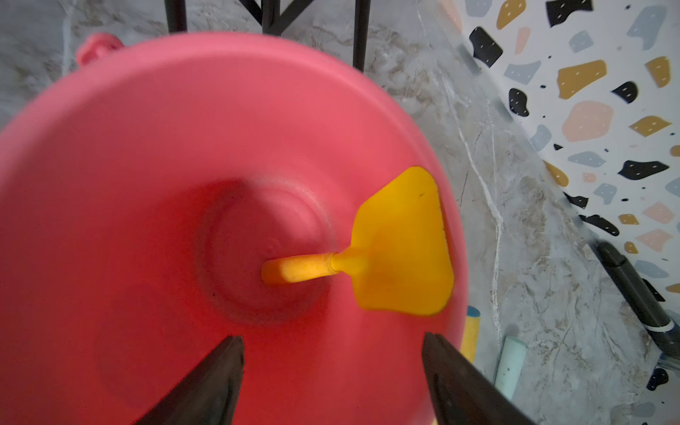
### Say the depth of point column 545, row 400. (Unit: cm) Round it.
roughly 36 centimetres

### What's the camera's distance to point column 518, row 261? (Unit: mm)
roughly 362 millimetres

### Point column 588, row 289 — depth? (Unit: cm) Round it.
roughly 39 centimetres

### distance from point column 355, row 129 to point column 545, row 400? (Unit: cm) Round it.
roughly 49 centimetres

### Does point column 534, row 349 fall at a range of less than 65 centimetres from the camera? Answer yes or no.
yes

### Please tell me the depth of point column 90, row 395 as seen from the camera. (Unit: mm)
roughly 108 millimetres

